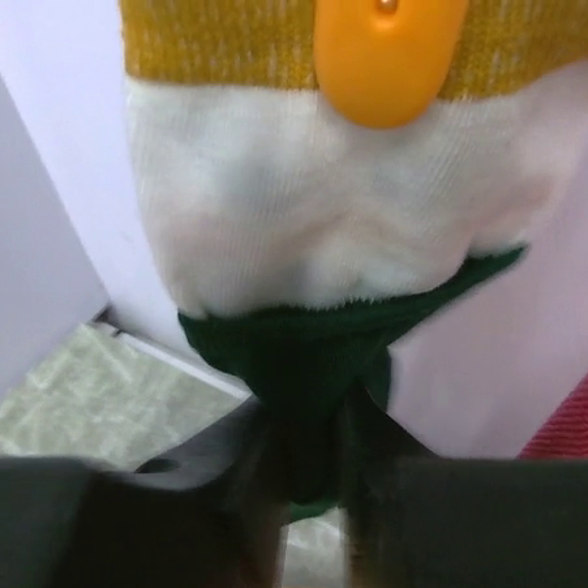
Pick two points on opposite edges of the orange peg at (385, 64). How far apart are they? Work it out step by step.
Real size ≈ 1.8 cm
Edge pixels: (314, 64), (449, 64)
Size in pixels = 449 - 314 = 135 px
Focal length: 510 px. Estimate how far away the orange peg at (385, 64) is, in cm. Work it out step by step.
Distance = focal length * real size / size in pixels = 510 * 1.8 / 135 = 6.8 cm
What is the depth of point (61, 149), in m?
0.37
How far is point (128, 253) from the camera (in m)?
0.42
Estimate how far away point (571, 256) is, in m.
0.23
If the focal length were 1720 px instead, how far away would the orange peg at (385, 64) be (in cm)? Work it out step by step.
Distance = focal length * real size / size in pixels = 1720 * 1.8 / 135 = 22.9 cm
